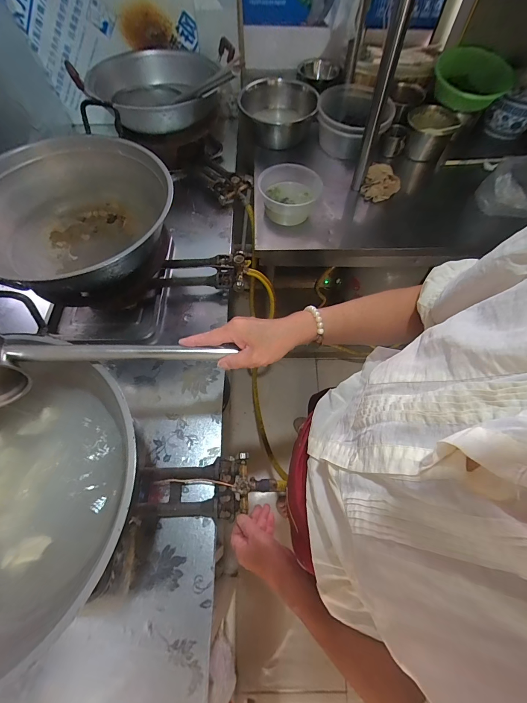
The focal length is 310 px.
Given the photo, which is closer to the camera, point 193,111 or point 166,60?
point 193,111

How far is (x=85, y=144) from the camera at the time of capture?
2.206 feet

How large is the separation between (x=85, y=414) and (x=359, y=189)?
0.959 metres

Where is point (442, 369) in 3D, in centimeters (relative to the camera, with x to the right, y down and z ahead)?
(13.8, 1.4, 23.7)

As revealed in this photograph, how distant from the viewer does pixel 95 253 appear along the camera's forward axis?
69.0cm

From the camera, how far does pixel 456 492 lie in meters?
0.177

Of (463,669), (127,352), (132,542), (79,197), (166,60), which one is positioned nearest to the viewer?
(463,669)

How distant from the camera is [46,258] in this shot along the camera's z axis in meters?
0.664

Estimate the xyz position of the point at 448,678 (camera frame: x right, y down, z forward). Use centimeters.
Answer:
(10.2, 18.0, 17.0)

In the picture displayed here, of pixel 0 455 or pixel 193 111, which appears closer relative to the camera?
pixel 0 455

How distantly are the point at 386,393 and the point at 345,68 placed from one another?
1326 mm

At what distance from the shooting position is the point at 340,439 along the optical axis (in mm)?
329

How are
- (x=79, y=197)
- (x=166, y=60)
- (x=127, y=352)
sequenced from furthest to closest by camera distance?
(x=166, y=60)
(x=79, y=197)
(x=127, y=352)

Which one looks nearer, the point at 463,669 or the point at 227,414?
the point at 463,669

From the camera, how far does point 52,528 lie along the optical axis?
407 mm

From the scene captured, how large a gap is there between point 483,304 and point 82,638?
69.5 centimetres

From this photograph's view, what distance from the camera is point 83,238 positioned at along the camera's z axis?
70.0 cm

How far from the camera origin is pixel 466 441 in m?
0.175

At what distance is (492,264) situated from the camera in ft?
0.798

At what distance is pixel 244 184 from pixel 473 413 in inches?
35.94

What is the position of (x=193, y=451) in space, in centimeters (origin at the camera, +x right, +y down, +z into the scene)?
(-13.6, 19.4, 59.5)

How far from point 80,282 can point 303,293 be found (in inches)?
46.95

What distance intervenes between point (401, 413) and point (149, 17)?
127.9 centimetres
